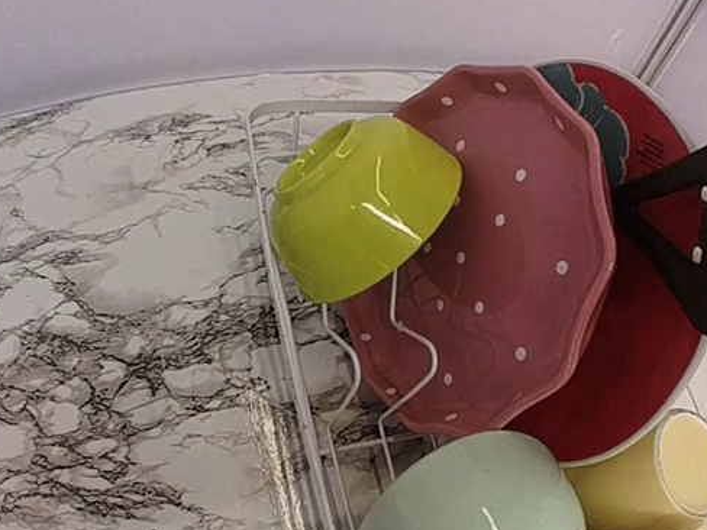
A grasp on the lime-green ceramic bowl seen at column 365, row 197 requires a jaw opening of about 9.4 cm.
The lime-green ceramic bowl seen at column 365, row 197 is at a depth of 21.5 cm.
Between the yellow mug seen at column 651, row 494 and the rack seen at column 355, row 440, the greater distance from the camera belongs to the rack.
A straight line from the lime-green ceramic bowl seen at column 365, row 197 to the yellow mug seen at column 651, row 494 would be 18.8 cm long.
